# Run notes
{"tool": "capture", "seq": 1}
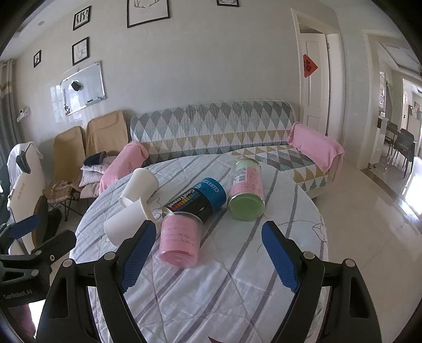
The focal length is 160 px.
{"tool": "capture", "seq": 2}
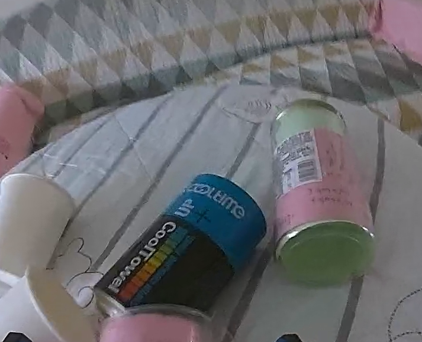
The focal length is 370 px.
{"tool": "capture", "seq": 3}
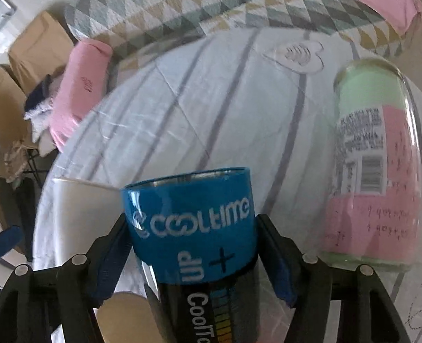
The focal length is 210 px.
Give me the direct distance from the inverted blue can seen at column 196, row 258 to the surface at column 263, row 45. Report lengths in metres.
0.24
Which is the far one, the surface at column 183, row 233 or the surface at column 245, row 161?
surface at column 245, row 161
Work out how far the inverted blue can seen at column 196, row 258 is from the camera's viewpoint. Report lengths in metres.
0.07
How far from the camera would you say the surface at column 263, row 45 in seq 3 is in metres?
0.21
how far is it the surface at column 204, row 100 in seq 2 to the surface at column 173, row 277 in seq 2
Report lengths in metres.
0.29
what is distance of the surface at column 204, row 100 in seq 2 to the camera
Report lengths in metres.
0.44
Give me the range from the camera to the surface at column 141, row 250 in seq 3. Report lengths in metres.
0.08
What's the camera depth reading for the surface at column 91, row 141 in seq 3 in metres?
0.25
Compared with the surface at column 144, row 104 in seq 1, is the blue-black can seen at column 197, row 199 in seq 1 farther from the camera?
No
